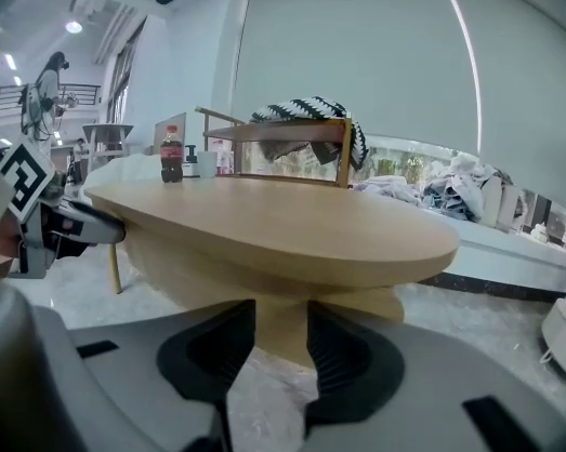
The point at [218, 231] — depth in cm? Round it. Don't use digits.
ten centimetres
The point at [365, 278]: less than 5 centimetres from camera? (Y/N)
N
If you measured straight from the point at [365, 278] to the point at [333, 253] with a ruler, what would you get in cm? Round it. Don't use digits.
three centimetres
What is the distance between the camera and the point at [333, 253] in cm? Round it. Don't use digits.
eight centimetres
